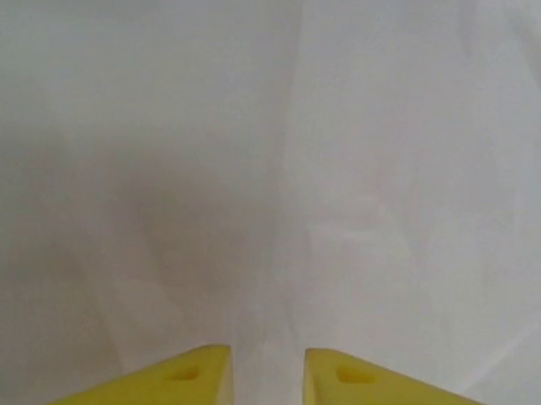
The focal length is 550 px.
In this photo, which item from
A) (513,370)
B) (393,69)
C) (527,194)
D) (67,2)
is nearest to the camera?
(67,2)

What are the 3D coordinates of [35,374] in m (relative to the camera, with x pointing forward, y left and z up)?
(0.093, 0.040, -0.029)

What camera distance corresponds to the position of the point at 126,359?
3.91 inches

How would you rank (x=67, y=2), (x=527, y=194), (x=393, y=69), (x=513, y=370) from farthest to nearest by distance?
(x=513, y=370) > (x=527, y=194) > (x=393, y=69) > (x=67, y=2)

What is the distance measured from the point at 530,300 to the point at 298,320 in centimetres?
7.0

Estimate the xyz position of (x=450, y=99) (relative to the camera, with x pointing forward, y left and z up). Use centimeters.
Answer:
(10.7, -3.5, 2.0)

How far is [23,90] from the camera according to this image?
75mm

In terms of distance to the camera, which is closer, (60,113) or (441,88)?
(60,113)

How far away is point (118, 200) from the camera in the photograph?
87 millimetres

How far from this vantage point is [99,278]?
9.1 centimetres

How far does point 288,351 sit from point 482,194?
5.4 centimetres

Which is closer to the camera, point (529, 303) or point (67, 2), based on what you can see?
point (67, 2)

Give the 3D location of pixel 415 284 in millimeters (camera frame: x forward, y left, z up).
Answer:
(124, -32, -18)

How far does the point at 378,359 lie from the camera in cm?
12.8

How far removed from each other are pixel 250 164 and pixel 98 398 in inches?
1.70

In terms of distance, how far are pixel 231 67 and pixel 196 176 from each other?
0.74 inches

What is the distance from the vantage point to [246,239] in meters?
0.10

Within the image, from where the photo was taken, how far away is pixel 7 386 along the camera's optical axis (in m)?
0.09

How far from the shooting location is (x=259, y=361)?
11.3 cm

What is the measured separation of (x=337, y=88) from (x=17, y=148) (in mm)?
53

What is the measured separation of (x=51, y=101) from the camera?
77 millimetres

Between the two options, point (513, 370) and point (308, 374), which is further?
point (513, 370)

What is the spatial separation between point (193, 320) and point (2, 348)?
0.03 metres
